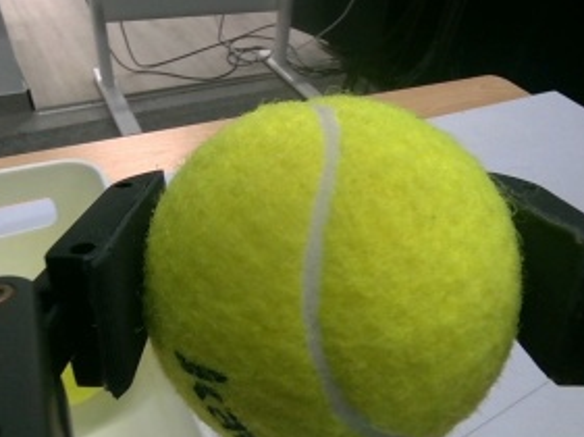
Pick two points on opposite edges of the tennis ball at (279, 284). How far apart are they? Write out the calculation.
Real size ≈ 6.4 cm
Edge pixels: (148, 284), (520, 284)
Size in pixels = 520 - 148 = 372 px
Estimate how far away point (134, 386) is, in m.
0.261
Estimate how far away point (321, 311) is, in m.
0.063
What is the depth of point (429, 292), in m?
0.064
